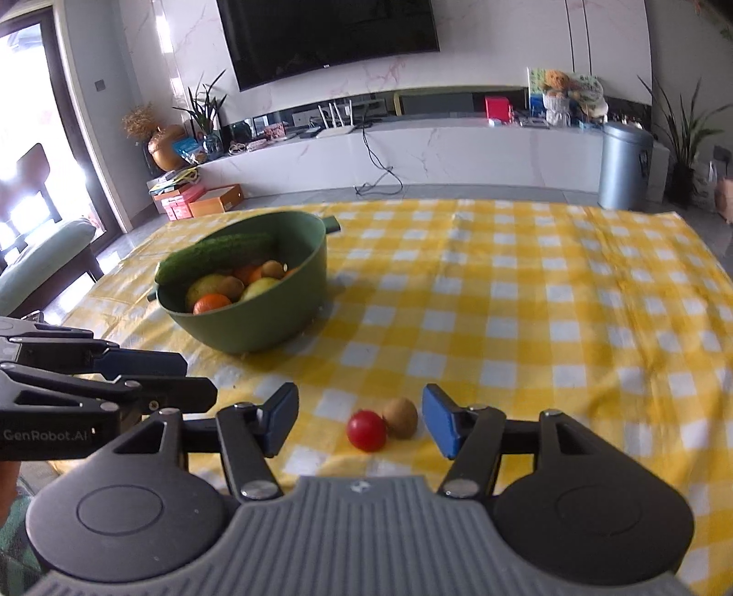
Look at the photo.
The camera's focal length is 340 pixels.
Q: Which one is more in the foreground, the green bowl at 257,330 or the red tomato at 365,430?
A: the red tomato
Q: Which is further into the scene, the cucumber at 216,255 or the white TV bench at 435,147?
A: the white TV bench
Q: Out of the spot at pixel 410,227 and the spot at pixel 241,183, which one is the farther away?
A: the spot at pixel 241,183
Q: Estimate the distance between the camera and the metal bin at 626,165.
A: 1.023 m
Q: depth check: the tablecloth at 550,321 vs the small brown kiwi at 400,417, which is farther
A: the tablecloth
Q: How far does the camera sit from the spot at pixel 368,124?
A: 1.691 m
